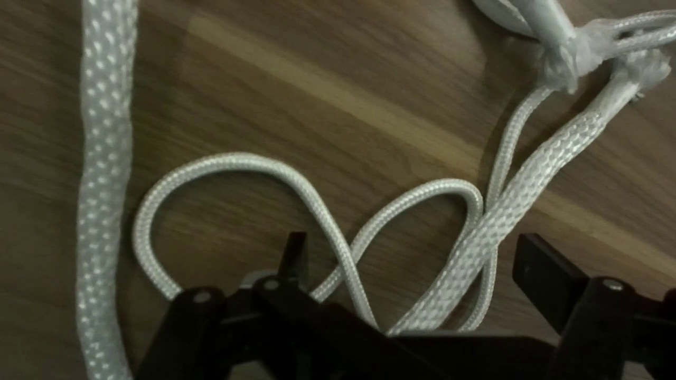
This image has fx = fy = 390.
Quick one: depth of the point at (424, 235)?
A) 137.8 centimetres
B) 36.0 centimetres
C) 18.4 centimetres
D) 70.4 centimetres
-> C
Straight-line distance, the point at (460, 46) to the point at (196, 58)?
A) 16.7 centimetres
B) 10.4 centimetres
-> B
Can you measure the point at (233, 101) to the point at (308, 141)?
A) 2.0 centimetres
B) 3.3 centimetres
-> B
